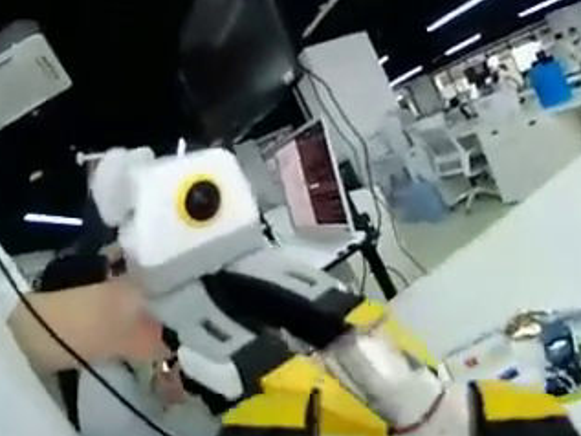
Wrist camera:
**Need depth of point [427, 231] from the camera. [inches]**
roughly 130.1 inches

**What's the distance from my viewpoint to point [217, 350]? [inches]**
roughly 6.2 inches

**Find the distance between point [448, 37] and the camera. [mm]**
roughly 4912 millimeters

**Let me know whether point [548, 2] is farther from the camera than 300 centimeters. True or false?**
true

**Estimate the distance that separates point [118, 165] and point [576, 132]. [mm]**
roughly 2991 millimeters

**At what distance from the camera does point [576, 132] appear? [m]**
roughly 2.190 meters

